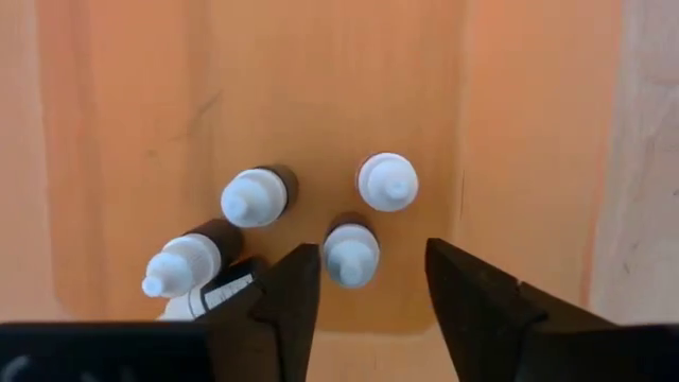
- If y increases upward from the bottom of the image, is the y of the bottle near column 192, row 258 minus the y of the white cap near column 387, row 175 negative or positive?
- negative
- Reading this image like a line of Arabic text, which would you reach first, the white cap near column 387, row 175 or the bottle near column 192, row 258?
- the white cap
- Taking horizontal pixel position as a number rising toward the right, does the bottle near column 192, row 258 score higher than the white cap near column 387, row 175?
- no
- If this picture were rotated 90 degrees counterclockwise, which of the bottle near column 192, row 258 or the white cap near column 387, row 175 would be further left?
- the white cap
